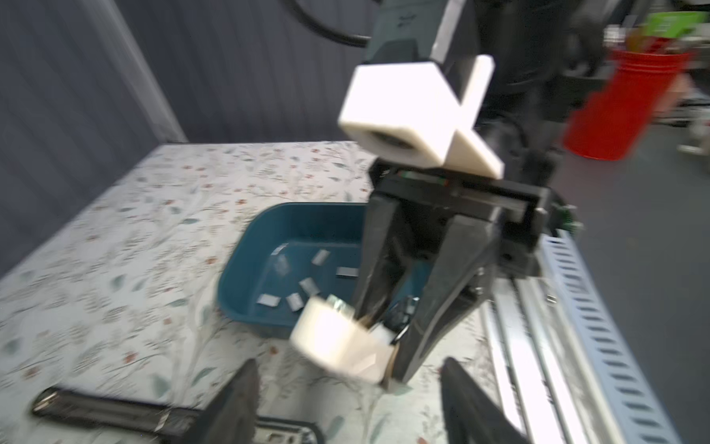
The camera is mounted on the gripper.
1. Is it the spot at pixel 34,346 or the spot at pixel 55,238 that's closer to the camera?
spot at pixel 34,346
2. Please report the distance between the lens and the spot at pixel 55,3. [inches] Leave out the unit.
19.3
3. Out of the spot at pixel 60,302 and the spot at pixel 314,120, which is closer in?
spot at pixel 60,302
4. what is distance of the spot at pixel 85,235 to the camera
[inches] Leave out the unit.
18.0
5. Say the depth of the spot at pixel 135,437. [inches] Leave out the unit.
9.8
6. Between the spot at pixel 314,120 and the spot at pixel 85,235, what's the distance? [inches] Leave out the unit.
19.9
7. What's the 3D distance the spot at pixel 60,302 to the spot at pixel 34,346? [inches] Leave out the unit.
2.4
